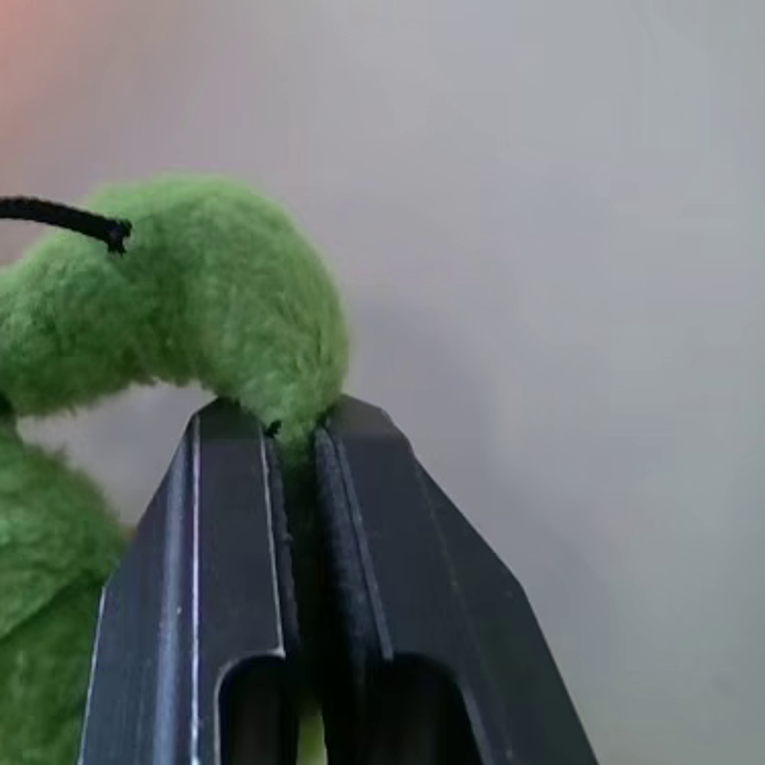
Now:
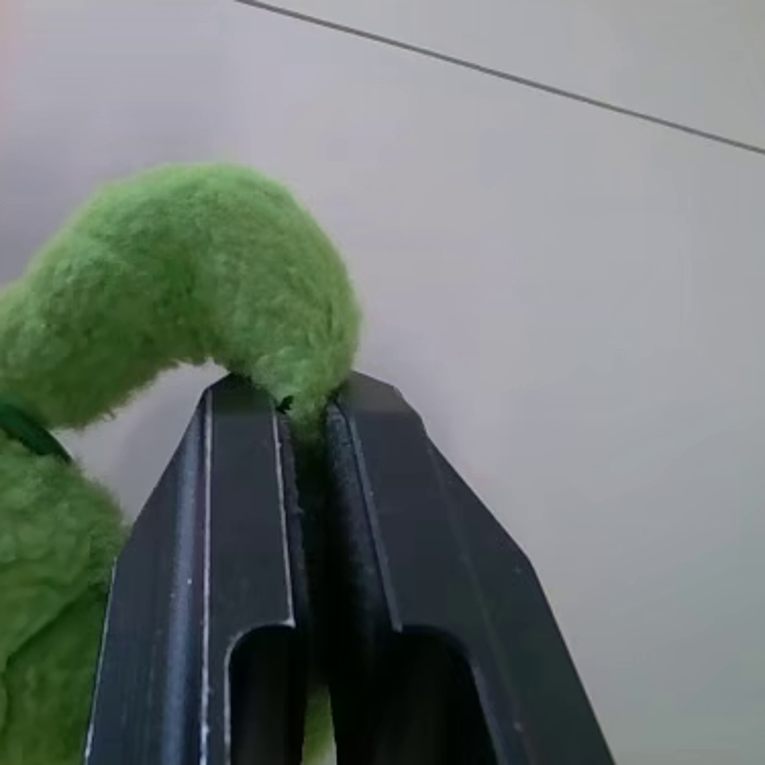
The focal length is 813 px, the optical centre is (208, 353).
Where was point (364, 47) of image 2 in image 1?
out of view
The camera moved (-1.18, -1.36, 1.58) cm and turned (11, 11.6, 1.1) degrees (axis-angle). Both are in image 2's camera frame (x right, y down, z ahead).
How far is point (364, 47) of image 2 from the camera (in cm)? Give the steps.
Match in image 1: out of view, so can't triangulate
Depth by eye: about 22.0 cm
